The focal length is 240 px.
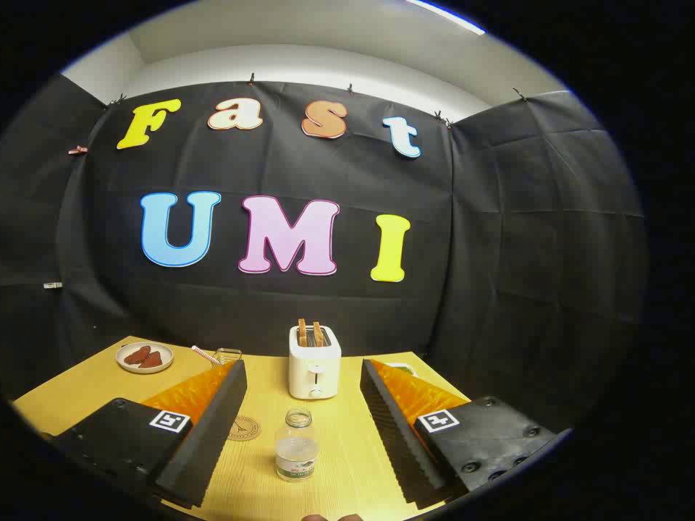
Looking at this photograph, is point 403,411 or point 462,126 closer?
point 403,411

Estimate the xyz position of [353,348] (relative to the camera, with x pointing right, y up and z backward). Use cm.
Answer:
(3.4, -39.6, -88.0)

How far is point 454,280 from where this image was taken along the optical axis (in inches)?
39.25

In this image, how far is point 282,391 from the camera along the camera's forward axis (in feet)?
1.668

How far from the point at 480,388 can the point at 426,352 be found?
35.4cm

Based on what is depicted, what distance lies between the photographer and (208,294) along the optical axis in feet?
2.352

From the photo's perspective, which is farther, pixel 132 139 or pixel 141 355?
pixel 132 139

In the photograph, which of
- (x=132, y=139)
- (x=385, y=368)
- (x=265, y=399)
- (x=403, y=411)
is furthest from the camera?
(x=132, y=139)

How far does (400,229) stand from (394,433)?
35.91 inches

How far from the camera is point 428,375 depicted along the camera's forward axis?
0.641 meters

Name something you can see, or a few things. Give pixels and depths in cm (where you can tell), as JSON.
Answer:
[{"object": "plate", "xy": [145, 370], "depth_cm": 40.9}, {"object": "round brown coaster", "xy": [244, 428], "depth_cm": 32.1}, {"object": "wooden table", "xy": [77, 394]}, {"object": "small clear bottle", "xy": [296, 454]}, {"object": "pink-and-white stick", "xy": [205, 355], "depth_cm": 42.3}, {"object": "white toaster", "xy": [314, 362], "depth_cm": 47.3}]

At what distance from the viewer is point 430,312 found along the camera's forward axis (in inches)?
39.08

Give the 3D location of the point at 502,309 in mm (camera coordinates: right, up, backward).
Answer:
(648, -213, -801)

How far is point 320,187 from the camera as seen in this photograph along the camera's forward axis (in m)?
0.829

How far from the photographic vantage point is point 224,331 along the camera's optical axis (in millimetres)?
735

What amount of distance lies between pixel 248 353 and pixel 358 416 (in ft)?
1.696

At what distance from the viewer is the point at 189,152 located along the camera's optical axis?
67.6cm

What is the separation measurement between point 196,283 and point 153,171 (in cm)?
56.1
